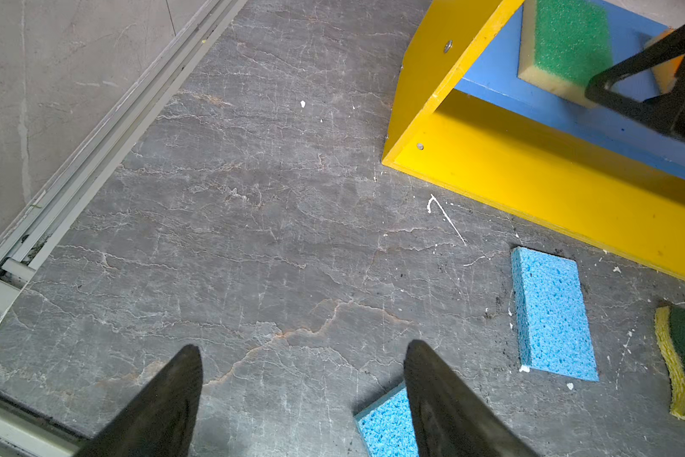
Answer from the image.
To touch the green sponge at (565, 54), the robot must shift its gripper 228 mm to the right, 82 mm up and 208 mm forward.
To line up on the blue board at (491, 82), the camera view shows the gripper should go up.
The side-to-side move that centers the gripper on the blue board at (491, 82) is 163 mm to the right.
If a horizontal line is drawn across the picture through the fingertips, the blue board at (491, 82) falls above it.
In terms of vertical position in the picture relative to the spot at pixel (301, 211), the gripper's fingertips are further down.
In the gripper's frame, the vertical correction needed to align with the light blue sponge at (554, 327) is 163 mm down.
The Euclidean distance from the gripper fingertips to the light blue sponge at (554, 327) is 349 mm.
